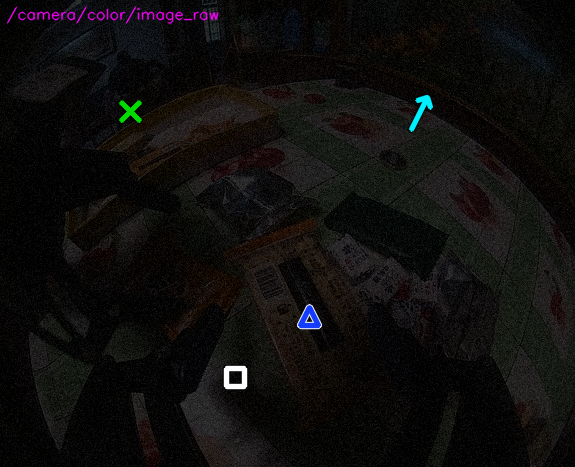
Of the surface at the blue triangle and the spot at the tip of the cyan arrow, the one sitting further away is the spot at the tip of the cyan arrow.
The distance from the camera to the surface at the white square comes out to 12 centimetres.
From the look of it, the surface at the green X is 194 centimetres from the camera.
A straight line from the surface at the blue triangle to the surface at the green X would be 342 centimetres long.
